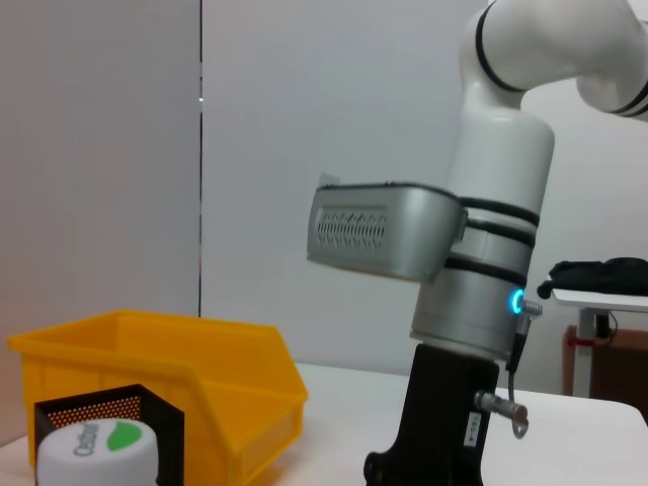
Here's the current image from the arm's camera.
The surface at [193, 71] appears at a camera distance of 87.6 cm.
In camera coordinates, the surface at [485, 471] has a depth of 55.7 cm.
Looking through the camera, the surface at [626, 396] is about 209.0 cm away.
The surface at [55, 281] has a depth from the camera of 64.2 cm.
